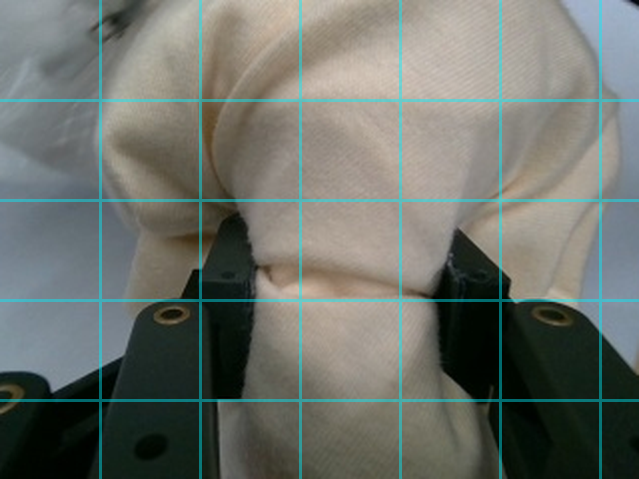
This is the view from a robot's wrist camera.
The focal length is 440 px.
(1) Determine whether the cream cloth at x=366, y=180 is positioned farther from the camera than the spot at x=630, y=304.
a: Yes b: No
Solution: b
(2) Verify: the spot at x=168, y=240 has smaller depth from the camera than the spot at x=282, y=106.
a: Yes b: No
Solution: b
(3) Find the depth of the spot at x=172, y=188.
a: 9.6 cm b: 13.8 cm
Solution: a
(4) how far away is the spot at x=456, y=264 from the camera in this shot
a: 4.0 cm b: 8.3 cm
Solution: b
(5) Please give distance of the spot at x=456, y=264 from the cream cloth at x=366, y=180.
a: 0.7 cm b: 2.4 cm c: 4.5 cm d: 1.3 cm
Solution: b
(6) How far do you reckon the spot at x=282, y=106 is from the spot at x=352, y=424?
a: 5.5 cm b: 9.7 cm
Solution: a
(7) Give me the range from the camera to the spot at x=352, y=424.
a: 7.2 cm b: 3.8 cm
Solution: a
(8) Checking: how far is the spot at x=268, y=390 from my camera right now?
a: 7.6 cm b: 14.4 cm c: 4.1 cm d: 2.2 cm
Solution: a
